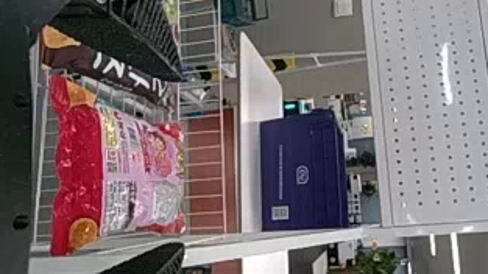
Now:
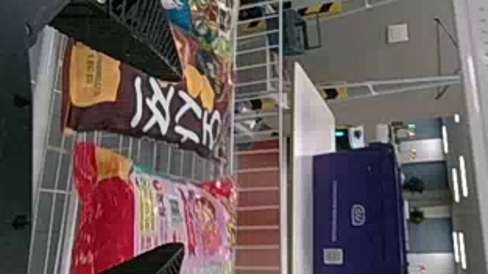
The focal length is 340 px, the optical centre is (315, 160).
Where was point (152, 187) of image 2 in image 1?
[113, 116]
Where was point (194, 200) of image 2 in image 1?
[147, 132]
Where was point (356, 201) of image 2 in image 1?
[300, 162]
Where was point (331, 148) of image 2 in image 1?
[278, 115]
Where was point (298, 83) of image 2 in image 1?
[245, 54]
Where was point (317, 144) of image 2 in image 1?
[265, 111]
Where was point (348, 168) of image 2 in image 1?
[292, 133]
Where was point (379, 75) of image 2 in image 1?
[326, 47]
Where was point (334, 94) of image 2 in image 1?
[282, 65]
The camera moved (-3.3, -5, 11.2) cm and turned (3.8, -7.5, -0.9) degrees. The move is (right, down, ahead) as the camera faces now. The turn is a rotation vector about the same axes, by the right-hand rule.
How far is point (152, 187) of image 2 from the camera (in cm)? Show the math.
In image 1: (113, 116)
Lens distortion: small
Without the rotation = (113, 116) rotated by (-3.8, 7.5, 0.9) degrees = (171, 138)
Shift in y = 138 − 187 = -49 px
Pixels from centre = 138 − 160 = -22 px
Depth = (focal length × move down − pixels from centre × move ahead) ÷ shift = (340 × (-5) − (-22) × 11.2) ÷ (-49) = (-1700 − (-246.4)) ÷ (-49) = -1453.6 ÷ (-49) = 29.7 cm
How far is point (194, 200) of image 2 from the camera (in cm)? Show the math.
In image 1: (147, 132)
Lens distortion: small
Without the rotation = (147, 132) rotated by (-3.8, 7.5, 0.9) degrees = (200, 153)
Shift in y = 153 − 200 = -47 px
Pixels from centre = 153 − 160 = -7 px
Depth = (focal length × move down − pixels from centre × move ahead) ÷ shift = (340 × (-5) − (-7) × 11.2) ÷ (-47) = (-1700 − (-78.4)) ÷ (-47) = -1621.6 ÷ (-47) = 34.5 cm
